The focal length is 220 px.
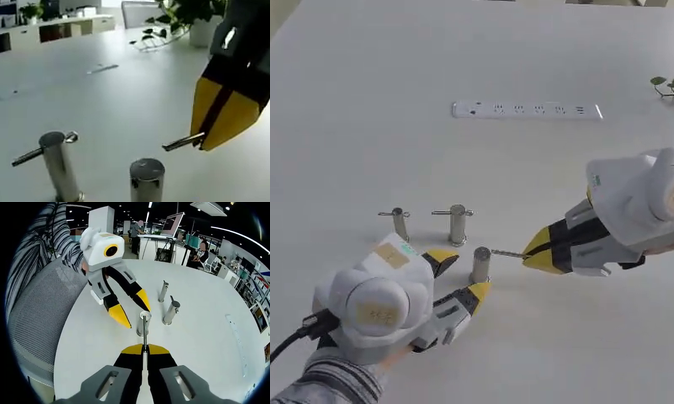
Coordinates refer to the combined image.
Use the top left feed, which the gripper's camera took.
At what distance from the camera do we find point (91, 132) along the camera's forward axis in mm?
268

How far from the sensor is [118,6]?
3.772 m

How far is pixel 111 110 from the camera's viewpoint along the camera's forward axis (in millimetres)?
322

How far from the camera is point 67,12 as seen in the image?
11.831ft

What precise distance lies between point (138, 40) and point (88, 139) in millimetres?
732

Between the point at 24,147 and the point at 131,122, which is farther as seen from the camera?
the point at 131,122

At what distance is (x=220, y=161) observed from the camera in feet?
0.692

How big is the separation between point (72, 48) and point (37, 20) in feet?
8.807

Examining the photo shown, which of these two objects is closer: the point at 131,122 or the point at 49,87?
the point at 131,122

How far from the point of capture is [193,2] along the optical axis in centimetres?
69.7

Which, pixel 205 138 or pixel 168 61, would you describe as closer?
pixel 205 138

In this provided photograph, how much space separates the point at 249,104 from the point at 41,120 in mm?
266

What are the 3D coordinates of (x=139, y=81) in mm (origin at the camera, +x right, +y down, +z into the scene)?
(9, -39, 435)

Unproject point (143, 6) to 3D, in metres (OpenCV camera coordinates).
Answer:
(0.069, -0.765, 1.666)

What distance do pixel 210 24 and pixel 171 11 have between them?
0.470 ft

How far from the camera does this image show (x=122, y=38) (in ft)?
3.104

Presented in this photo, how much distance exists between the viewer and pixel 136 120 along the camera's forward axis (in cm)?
29.4
